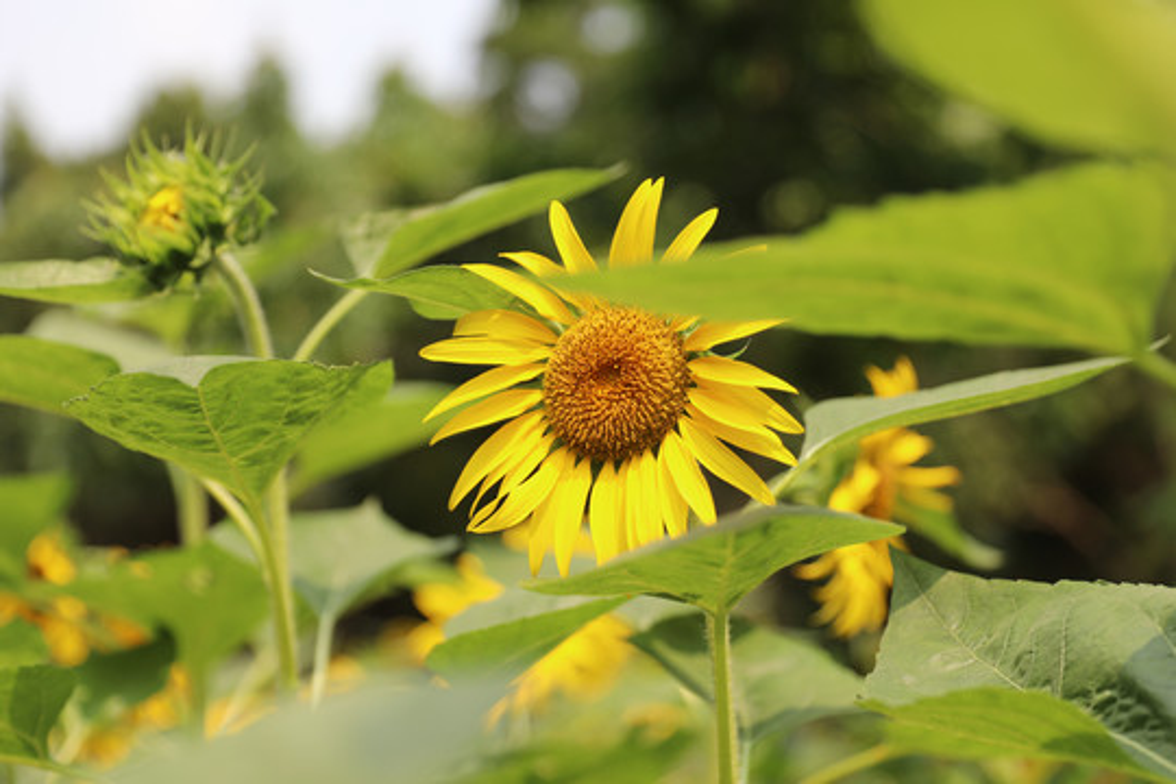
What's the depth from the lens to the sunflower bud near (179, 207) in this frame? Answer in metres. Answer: 0.625 m.
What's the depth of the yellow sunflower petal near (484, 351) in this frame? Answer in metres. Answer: 0.535 m.
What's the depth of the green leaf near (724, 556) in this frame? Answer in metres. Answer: 0.439 m.
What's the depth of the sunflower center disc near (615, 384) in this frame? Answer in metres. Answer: 0.538 m.
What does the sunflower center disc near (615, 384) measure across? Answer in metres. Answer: 0.050 m.
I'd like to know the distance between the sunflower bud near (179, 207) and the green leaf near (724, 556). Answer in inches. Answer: 11.9 in.
